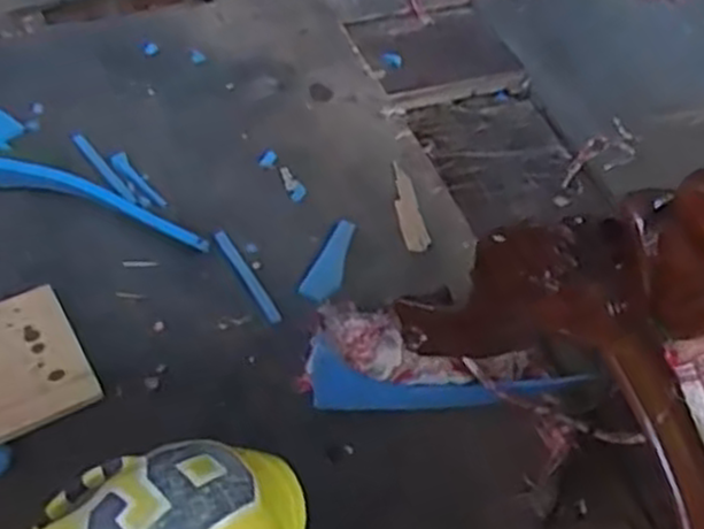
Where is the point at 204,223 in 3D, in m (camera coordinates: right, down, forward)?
(-0.204, -0.057, 1.195)

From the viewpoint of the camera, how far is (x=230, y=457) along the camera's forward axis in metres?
0.482

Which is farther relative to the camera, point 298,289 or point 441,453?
point 298,289

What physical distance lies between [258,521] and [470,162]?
100.3cm

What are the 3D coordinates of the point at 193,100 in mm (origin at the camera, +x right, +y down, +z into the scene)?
(-252, -260, 1368)

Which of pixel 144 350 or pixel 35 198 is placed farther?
pixel 35 198

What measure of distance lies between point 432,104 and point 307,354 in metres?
0.618

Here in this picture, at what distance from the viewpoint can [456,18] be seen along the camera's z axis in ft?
5.319

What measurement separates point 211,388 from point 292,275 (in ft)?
0.677

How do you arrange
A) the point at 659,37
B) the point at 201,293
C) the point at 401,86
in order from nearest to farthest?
1. the point at 201,293
2. the point at 401,86
3. the point at 659,37

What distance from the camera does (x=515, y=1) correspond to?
1665mm

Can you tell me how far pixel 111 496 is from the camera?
0.453m

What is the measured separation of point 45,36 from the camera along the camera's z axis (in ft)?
4.632

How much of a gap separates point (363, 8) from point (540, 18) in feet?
1.091

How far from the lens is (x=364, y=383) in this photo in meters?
1.012

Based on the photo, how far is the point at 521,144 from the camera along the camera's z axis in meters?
1.411

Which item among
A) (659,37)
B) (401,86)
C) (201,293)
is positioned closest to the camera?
(201,293)

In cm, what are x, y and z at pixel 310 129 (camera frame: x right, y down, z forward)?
(-6.2, -20.4, 130.4)

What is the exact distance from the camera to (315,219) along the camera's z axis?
120.6 centimetres

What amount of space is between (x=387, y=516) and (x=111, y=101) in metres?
0.764

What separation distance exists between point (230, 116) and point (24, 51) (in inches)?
13.64

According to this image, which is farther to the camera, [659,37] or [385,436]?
[659,37]

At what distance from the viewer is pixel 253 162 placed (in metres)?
1.260
